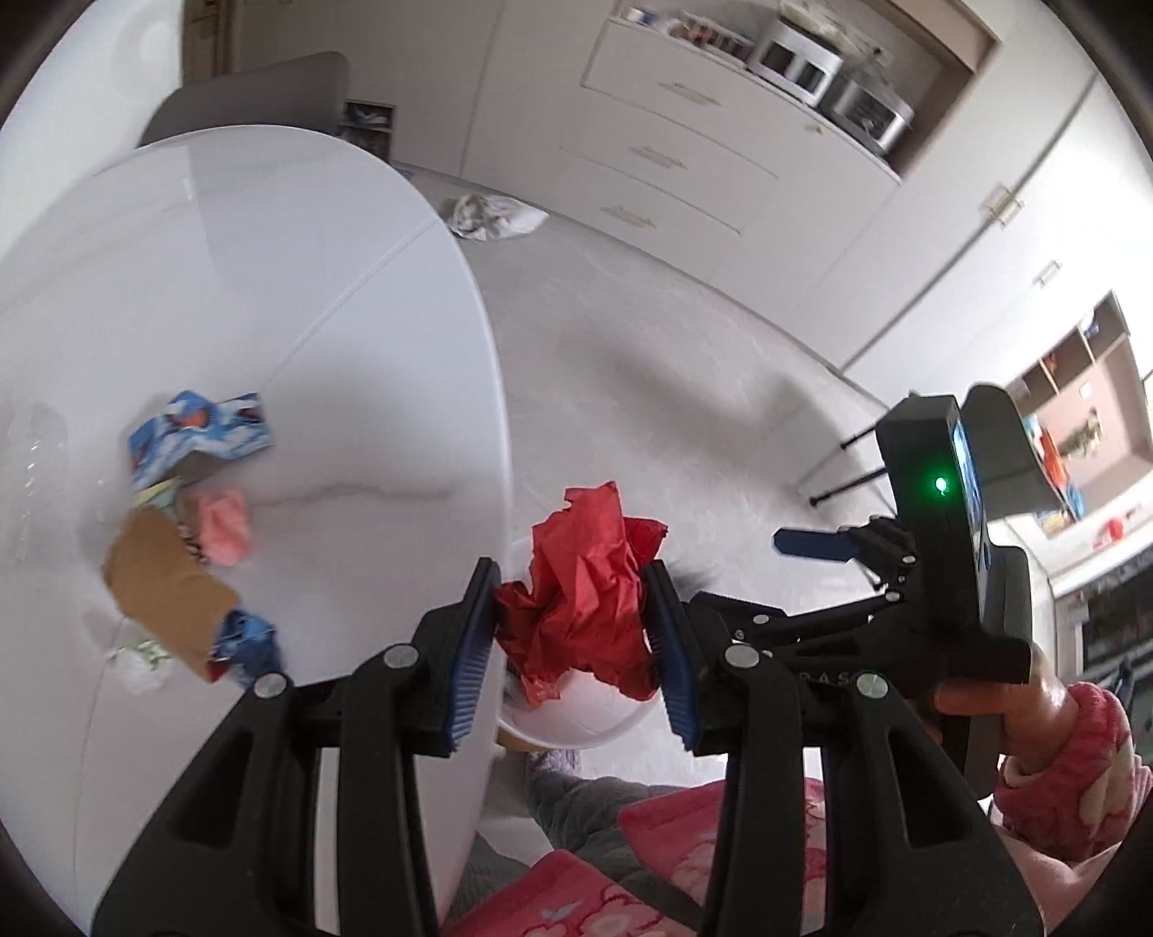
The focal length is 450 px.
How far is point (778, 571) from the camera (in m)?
1.232
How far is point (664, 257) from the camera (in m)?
1.707
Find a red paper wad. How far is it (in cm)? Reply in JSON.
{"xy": [584, 599], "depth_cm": 10.1}
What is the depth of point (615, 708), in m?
0.491
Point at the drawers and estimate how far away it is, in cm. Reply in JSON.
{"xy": [671, 166], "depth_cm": 135.9}
